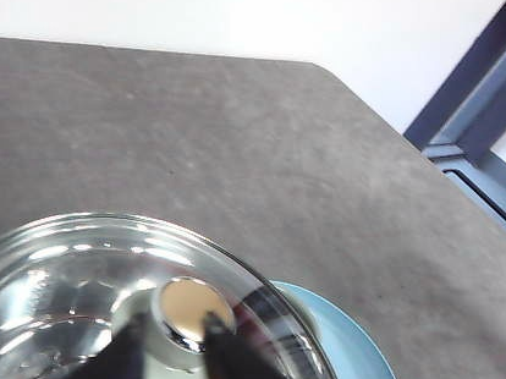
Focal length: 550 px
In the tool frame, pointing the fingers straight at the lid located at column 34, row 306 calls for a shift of 4 inches left and 4 inches down.
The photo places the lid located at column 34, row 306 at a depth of 14 inches.
